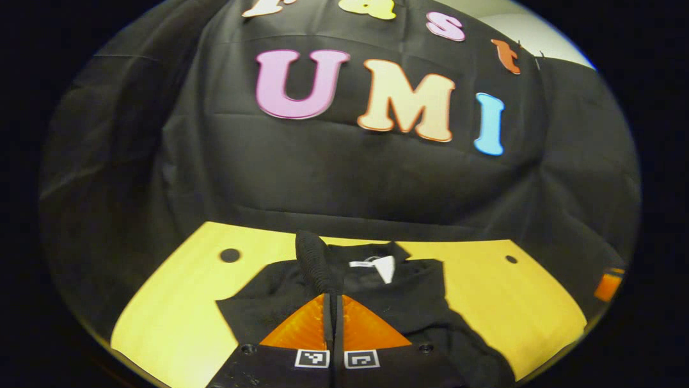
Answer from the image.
Query: Compute the depth of the white neck label at 380,266 in camera coordinates. (Unit: cm)
Result: 40.0 cm.
Query: Compute the depth of the surface at 375,200 in camera coordinates. (Unit: cm)
Result: 65.1 cm.
Query: Compute the depth of the surface at 267,114 in camera coordinates. (Unit: cm)
Result: 56.4 cm.
Query: Compute the depth of the surface at 389,202 in camera coordinates. (Unit: cm)
Result: 65.2 cm.
Query: Compute the depth of the surface at 273,60 in camera coordinates. (Unit: cm)
Result: 50.1 cm.
Query: Compute the depth of the surface at 474,111 in camera coordinates. (Unit: cm)
Result: 55.7 cm.
Query: Report the depth value at the surface at 309,168. (Unit: cm)
Result: 61.8 cm.
